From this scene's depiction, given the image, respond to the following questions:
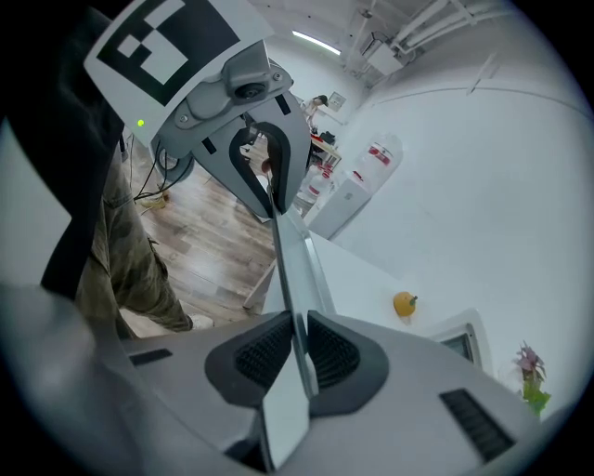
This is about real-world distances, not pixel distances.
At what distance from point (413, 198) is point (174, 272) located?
65.33 inches

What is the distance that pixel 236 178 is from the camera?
113 millimetres

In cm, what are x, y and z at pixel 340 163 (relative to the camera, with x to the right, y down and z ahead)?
(81.3, -149.8, 241.0)

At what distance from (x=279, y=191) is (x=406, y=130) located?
1.713m

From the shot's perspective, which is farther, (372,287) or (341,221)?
(341,221)

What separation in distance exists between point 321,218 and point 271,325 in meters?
1.325

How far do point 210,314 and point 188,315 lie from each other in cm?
14.1

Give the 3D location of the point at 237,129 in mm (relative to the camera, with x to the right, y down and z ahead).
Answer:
(-46, -85, 85)

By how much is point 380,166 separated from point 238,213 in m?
1.413

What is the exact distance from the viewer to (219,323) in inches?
30.32

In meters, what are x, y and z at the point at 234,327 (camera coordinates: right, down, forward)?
(-0.037, 0.050, 0.070)

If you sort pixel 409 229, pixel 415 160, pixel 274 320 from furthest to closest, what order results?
pixel 415 160, pixel 409 229, pixel 274 320

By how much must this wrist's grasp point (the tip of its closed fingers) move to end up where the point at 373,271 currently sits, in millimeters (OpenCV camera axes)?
(313, 69, 411)

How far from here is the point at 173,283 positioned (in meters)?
0.748

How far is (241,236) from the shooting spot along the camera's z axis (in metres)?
1.261

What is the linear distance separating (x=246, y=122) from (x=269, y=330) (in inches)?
5.89

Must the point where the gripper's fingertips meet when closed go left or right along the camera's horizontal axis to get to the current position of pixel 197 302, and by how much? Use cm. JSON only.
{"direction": "left", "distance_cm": 66.1}

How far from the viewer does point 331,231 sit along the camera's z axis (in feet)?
4.713

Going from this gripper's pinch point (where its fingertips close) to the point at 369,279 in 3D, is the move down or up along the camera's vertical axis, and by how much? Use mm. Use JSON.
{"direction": "down", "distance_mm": 86}

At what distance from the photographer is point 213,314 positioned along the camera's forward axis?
78.0cm

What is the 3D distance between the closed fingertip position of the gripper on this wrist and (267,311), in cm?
16.8

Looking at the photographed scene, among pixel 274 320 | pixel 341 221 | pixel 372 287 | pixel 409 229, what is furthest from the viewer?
pixel 341 221

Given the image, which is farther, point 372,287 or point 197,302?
point 197,302

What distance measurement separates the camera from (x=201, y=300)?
2.607 feet

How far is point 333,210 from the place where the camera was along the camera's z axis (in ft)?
4.164

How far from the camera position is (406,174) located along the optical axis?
82.0 centimetres

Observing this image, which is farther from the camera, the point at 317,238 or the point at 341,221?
the point at 341,221
